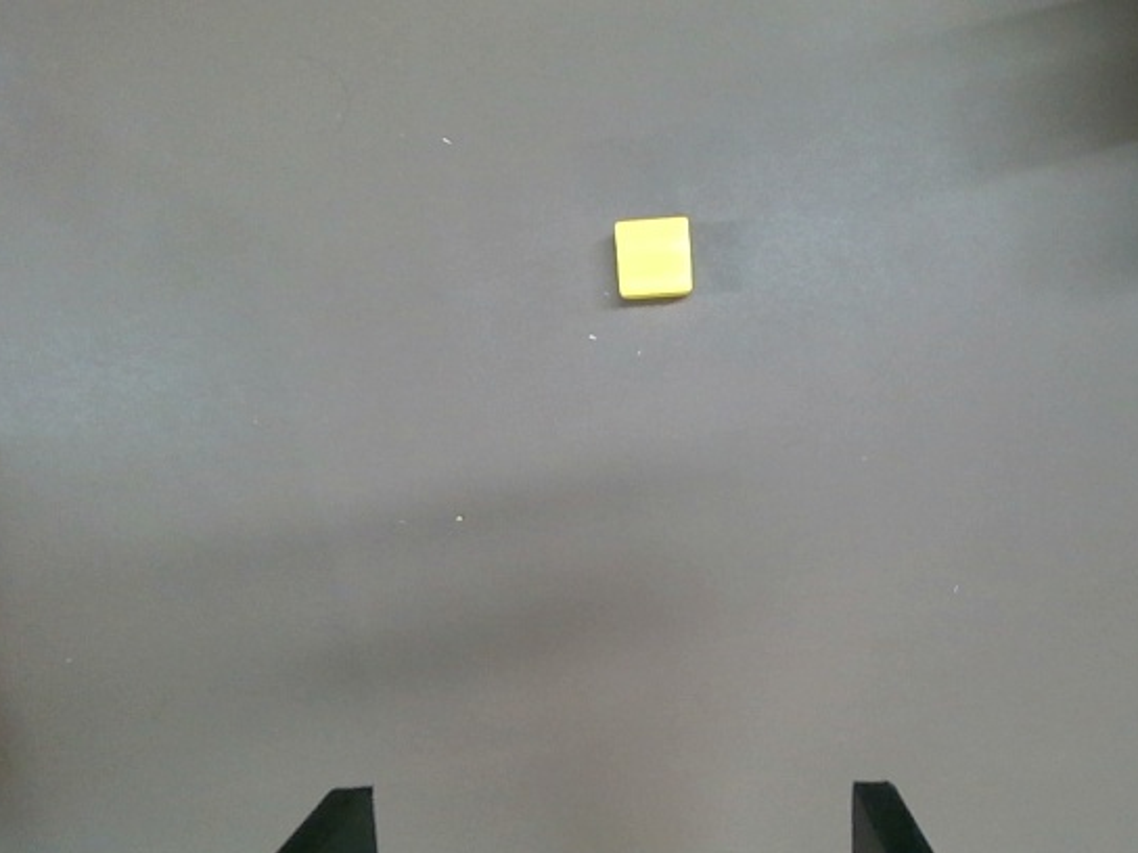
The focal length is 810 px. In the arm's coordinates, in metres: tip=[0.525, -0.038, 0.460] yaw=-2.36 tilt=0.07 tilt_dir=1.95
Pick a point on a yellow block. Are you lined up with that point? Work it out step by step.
Yellow block: at (651, 249)
Spot straight below the gripper: (663, 476)
Gap right in the image ≈ -0.005 m
Gap up in the image ≈ 0.161 m
Image right, in the arm's axes = (cos(yaw), sin(yaw)) = (cos(-2.36), sin(-2.36)) = (-0.710, -0.704)
Image up, in the arm's axes = (-sin(yaw), cos(yaw)) = (0.704, -0.710)
Move = gap right × image right + gap up × image up = -0.005 × (-0.710, -0.704) + 0.161 × (0.704, -0.710) = (0.117, -0.111) m
Goal = tip + move = (0.525, -0.038) + (0.117, -0.111) = (0.642, -0.149) m
Distance to move = √(0.117² + (-0.111)²) = 0.161 m
Lined up (within 0.02 m)? 0.161 ≥ 0.02, so no
